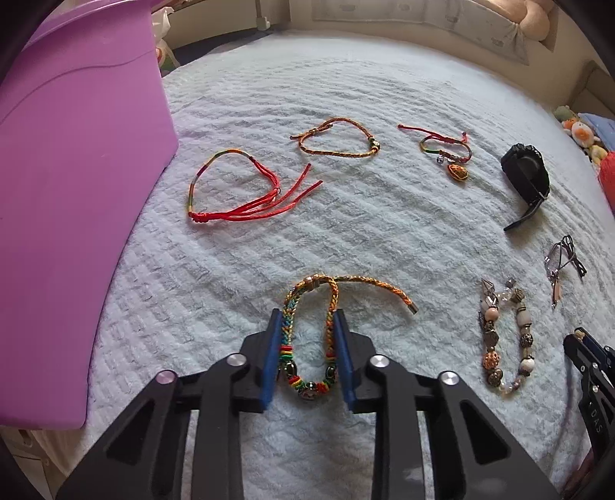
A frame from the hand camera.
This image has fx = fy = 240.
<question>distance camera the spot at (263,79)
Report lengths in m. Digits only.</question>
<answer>0.307</answer>
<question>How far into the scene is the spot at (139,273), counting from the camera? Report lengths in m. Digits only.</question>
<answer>0.138</answer>
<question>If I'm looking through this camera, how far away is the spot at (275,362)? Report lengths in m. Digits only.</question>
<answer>0.086</answer>
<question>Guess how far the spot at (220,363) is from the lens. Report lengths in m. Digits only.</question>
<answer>0.072</answer>
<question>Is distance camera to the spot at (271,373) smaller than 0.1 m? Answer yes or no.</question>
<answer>yes</answer>
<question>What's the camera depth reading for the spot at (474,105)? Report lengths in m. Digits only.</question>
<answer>0.288</answer>
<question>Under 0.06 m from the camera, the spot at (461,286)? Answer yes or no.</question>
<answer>no</answer>
